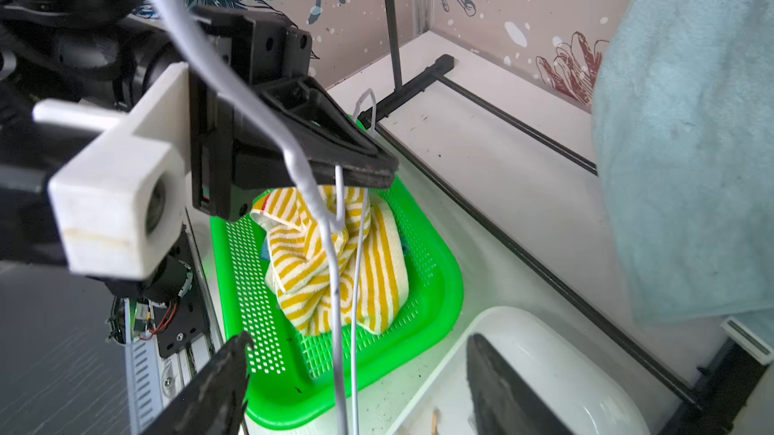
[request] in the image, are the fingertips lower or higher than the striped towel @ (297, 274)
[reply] Lower
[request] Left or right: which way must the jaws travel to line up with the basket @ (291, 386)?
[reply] Left
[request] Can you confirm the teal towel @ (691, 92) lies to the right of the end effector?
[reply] Yes
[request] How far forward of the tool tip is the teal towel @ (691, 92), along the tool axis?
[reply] Approx. 20.8 centimetres
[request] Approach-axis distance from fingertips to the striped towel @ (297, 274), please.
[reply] Approx. 22.0 centimetres
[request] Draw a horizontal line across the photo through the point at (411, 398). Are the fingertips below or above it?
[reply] Above
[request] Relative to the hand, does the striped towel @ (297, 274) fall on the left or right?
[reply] Left
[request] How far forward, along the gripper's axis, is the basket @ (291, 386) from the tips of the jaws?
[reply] Approx. 15.5 centimetres
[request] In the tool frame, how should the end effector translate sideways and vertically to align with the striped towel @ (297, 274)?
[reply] Left 7.5 centimetres / down 17.9 centimetres
